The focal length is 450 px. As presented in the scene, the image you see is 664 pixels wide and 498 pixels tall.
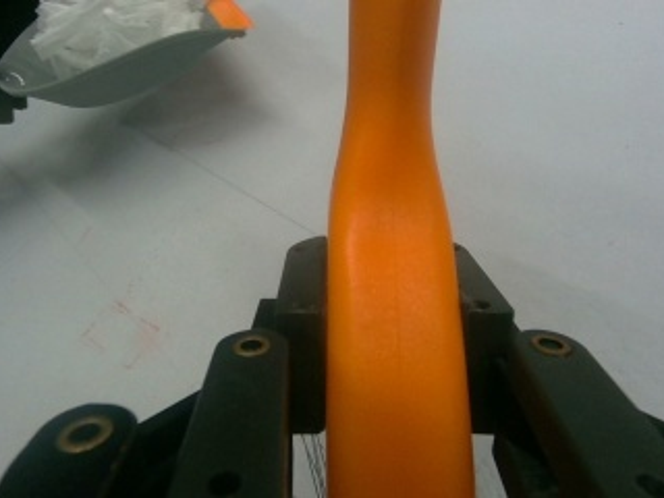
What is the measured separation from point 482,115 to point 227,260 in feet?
0.515

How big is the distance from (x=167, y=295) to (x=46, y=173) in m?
0.197

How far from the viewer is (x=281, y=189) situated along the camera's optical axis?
0.257 meters

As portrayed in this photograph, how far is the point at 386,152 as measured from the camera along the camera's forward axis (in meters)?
0.089

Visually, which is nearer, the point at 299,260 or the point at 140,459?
the point at 140,459

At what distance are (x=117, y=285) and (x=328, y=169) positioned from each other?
0.445 feet

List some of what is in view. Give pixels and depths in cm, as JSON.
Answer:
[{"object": "dustpan", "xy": [117, 65], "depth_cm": 25.4}, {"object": "brush", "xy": [393, 312], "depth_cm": 7.5}]

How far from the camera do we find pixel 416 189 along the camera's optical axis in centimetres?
8.6

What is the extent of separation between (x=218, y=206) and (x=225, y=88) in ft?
0.408

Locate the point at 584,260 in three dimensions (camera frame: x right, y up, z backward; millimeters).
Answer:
(100, -5, -178)

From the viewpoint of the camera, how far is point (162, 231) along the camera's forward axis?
0.878 feet

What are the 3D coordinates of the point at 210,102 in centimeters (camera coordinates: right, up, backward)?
(-9.1, 10.9, -33.6)

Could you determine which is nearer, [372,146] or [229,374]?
[229,374]

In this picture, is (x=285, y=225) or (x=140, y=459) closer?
(x=140, y=459)

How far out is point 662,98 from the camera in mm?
211

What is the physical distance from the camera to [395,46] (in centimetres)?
8.7

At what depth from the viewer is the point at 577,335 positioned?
0.162 meters

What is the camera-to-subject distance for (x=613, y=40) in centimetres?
24.3
